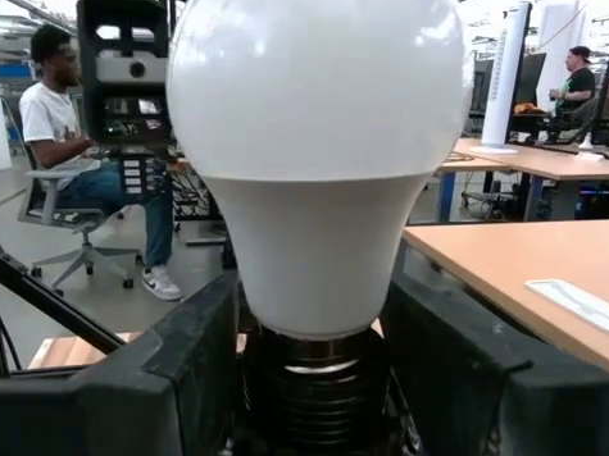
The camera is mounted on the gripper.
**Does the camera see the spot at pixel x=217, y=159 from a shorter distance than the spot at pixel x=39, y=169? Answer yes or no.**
yes

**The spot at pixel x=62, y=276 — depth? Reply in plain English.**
The depth of the spot at pixel x=62, y=276 is 7.1 ft.

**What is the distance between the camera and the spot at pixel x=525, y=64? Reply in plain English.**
The spot at pixel x=525, y=64 appears at a camera distance of 11.3 ft.

